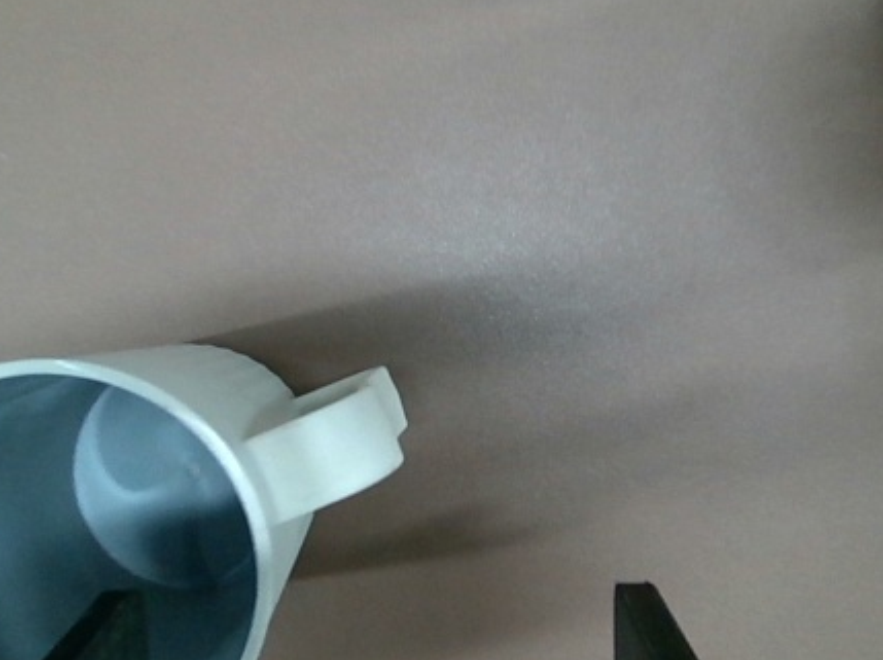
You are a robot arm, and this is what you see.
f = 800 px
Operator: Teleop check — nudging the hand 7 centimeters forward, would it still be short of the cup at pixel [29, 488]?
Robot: No
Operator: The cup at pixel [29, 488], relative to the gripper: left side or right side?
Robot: Left
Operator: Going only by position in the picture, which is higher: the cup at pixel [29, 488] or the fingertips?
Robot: The cup at pixel [29, 488]
